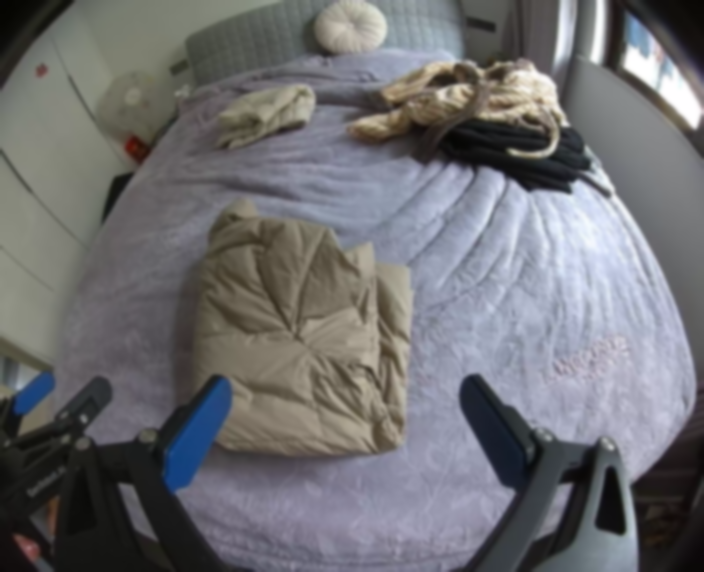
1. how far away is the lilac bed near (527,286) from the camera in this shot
36cm
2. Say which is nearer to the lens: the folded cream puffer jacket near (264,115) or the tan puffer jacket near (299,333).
the tan puffer jacket
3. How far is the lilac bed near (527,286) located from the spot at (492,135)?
37cm
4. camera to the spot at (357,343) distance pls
29cm
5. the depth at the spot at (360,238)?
47cm
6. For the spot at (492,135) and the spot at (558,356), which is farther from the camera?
the spot at (492,135)
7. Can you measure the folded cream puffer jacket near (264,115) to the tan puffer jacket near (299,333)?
73cm
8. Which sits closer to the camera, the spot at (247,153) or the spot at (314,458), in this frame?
the spot at (314,458)
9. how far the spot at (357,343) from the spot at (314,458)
16cm
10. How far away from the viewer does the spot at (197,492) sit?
29cm
